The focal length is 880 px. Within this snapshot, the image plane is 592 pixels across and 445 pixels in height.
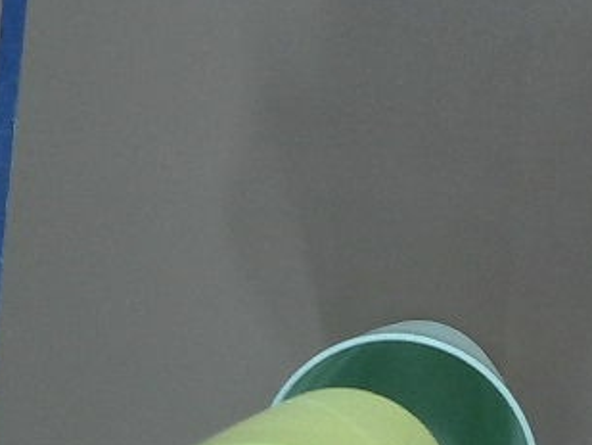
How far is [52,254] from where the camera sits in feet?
1.138

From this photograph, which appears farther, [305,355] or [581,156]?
[305,355]

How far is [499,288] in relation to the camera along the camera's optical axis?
0.313 meters

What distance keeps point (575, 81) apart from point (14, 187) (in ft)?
0.696

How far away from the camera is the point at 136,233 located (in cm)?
33.9

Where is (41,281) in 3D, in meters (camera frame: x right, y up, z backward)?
(-0.095, -0.022, -0.348)

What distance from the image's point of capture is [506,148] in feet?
1.013

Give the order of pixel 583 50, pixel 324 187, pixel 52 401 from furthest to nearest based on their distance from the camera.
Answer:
pixel 52 401 > pixel 324 187 > pixel 583 50

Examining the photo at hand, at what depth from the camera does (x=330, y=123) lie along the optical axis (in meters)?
0.322

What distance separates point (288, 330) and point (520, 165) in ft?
0.340

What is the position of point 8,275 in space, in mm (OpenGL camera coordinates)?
(-108, -19, -351)

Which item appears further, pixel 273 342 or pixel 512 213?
pixel 273 342

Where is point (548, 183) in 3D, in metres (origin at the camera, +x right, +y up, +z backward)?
(0.090, 0.014, -0.306)

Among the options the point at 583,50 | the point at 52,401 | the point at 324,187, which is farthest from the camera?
the point at 52,401

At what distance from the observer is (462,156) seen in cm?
31.2

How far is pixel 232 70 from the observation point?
1.076ft

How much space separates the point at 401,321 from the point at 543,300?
52 mm

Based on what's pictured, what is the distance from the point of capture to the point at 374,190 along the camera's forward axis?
32.0cm

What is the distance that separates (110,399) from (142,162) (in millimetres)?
90

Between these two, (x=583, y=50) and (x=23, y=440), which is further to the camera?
(x=23, y=440)

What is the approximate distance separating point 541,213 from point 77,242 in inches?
6.79

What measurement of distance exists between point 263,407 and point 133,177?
0.321 ft

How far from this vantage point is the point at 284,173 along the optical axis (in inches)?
12.85
